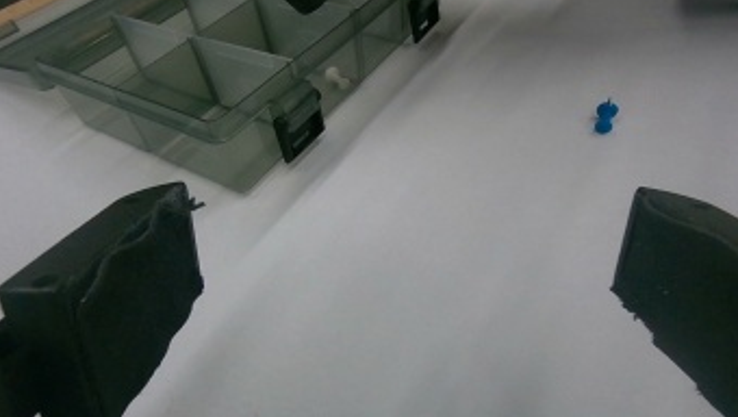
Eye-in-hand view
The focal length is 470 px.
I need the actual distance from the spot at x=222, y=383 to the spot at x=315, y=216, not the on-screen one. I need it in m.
0.077 m
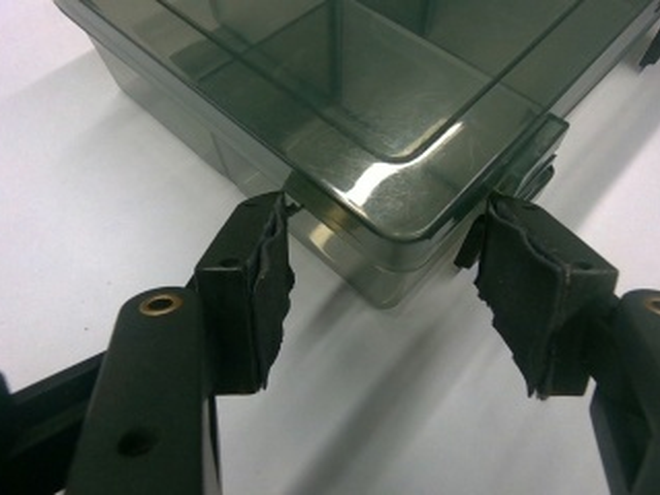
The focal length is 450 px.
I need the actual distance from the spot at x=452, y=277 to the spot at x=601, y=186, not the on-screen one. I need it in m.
0.064 m
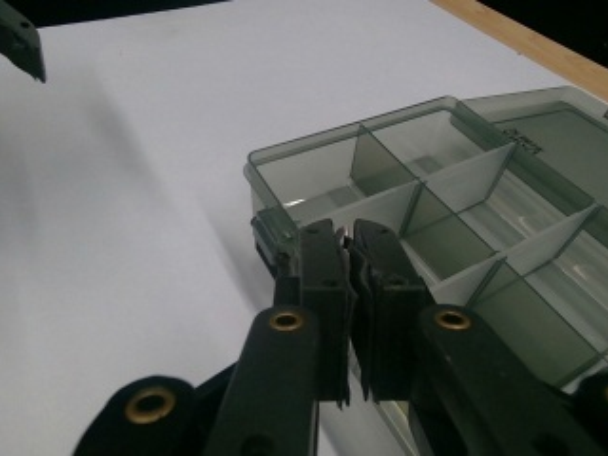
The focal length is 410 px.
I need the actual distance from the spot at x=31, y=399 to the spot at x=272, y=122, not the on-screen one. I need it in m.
0.202 m
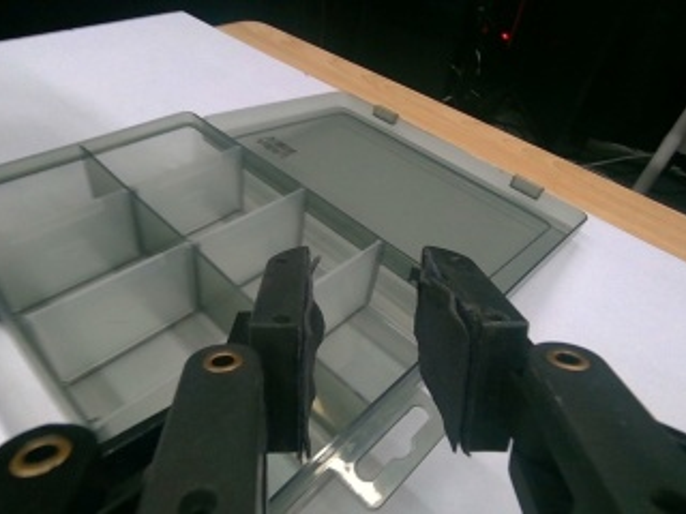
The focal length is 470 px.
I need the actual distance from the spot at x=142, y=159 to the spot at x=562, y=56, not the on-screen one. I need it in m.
1.622 m
